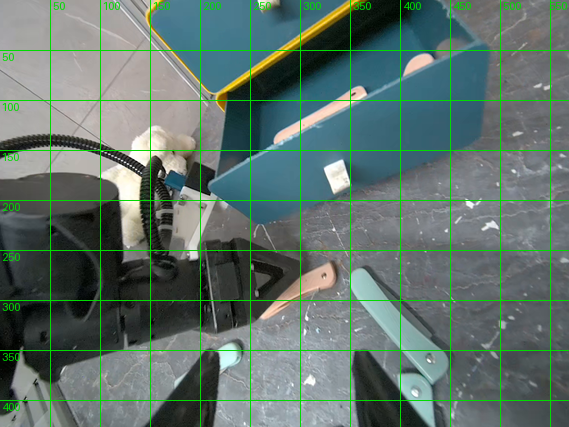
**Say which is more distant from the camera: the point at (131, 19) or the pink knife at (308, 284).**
point at (131, 19)

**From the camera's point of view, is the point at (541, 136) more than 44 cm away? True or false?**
false

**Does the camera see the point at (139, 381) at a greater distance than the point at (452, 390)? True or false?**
true

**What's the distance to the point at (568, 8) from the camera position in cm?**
25.5

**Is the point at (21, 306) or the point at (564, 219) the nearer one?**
point at (21, 306)

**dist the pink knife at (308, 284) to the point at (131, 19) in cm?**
70.9

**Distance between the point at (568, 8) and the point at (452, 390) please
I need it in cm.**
36.5

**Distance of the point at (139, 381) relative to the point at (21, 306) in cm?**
27.9

